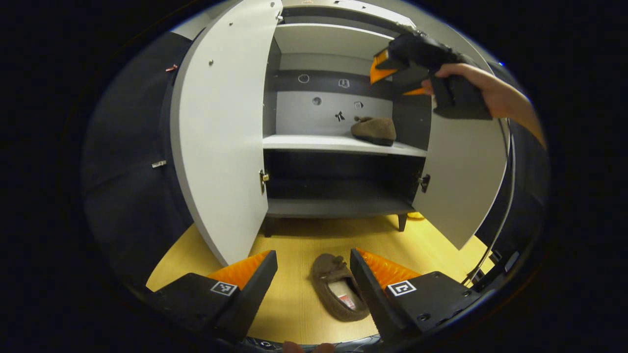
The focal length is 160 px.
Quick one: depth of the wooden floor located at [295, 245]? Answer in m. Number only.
0.436
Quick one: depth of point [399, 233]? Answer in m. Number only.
0.475
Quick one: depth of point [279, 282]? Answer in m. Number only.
0.301
